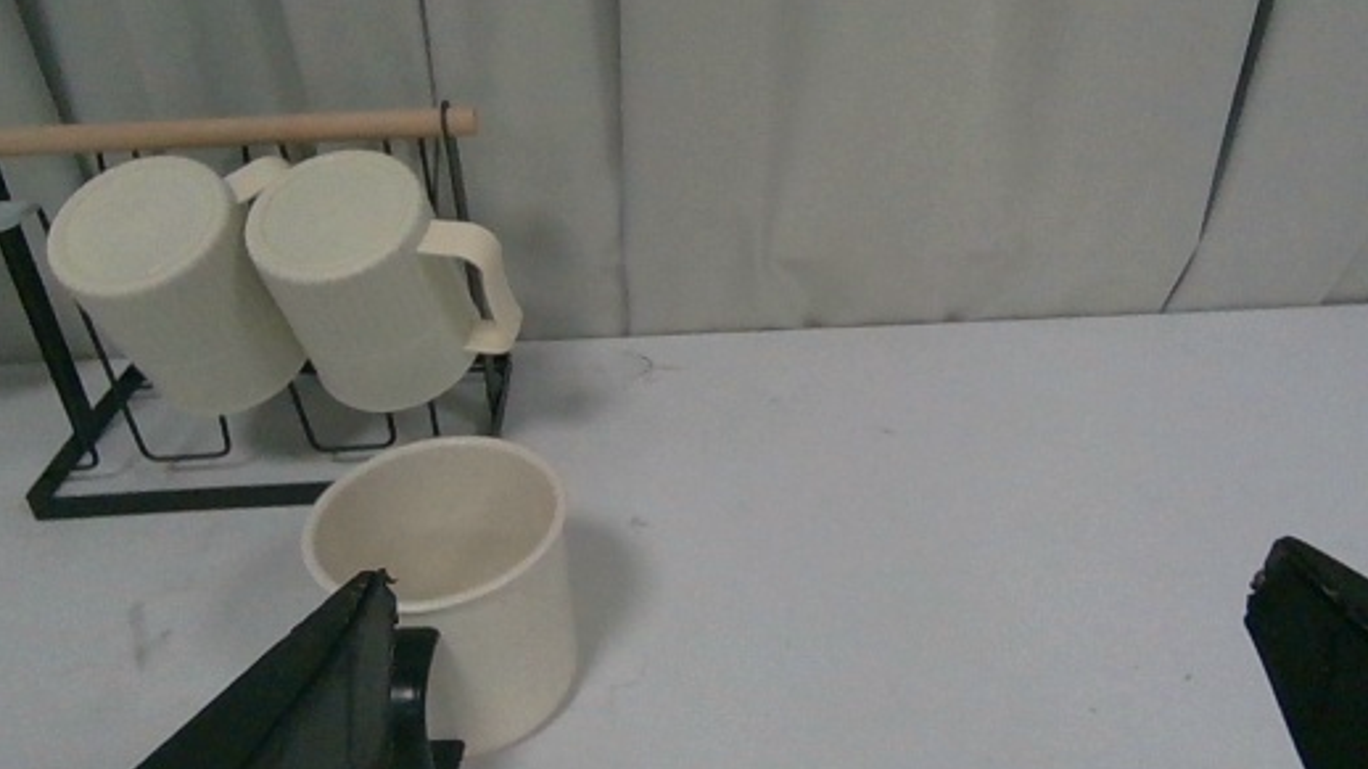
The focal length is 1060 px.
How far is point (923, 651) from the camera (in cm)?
42.8
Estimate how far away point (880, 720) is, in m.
0.40
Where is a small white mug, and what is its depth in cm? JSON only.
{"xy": [357, 262], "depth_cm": 41.5}
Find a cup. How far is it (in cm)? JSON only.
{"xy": [458, 513], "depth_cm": 43.0}
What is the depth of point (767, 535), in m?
0.49
